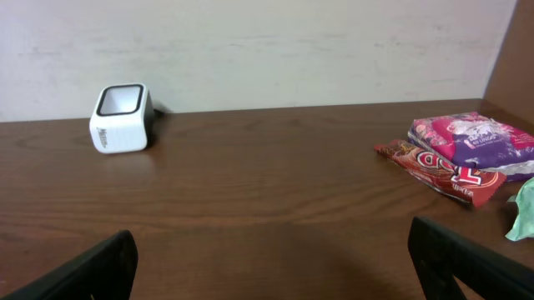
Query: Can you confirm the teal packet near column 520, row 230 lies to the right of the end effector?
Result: yes
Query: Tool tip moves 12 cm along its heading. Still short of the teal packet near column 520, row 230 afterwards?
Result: yes
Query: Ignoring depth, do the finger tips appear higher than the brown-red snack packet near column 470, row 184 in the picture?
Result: no
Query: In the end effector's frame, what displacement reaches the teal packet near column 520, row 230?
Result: right by 27.1 cm / down by 12.7 cm / forward by 15.4 cm
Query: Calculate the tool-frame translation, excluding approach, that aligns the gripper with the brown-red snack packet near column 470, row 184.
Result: right by 23.7 cm / down by 9.5 cm
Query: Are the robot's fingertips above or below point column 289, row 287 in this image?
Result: above
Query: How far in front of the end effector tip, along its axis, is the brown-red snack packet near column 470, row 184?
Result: 19.5 cm
